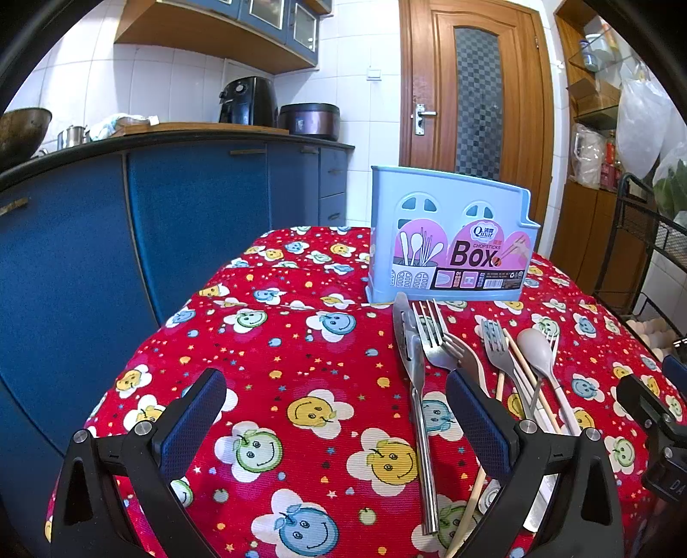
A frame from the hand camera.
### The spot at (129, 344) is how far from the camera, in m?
It's roughly 0.412 m from the lens.

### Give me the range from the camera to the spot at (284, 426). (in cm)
I'd say 13.7 cm.

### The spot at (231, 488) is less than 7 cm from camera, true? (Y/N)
N

